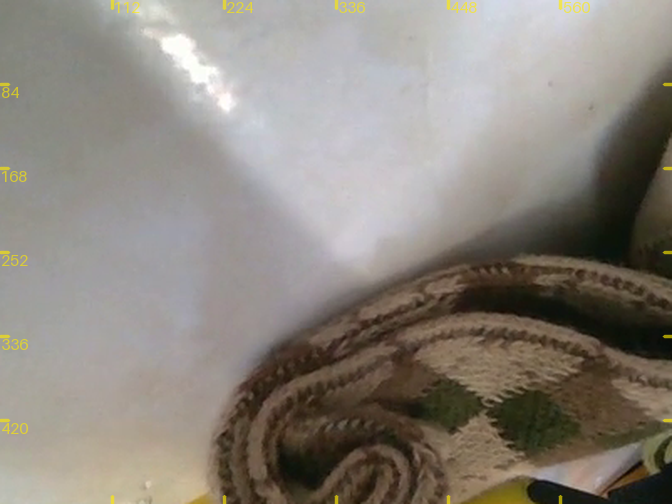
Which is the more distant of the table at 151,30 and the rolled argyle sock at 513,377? the rolled argyle sock
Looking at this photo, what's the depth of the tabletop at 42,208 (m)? 0.049 m
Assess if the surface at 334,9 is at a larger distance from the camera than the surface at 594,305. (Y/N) N
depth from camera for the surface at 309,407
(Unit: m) 0.076 m
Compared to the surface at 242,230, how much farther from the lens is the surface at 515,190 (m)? 0.023 m
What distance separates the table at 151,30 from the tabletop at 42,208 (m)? 0.016 m
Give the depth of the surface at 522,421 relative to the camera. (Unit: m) 0.082 m
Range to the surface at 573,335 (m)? 0.075 m
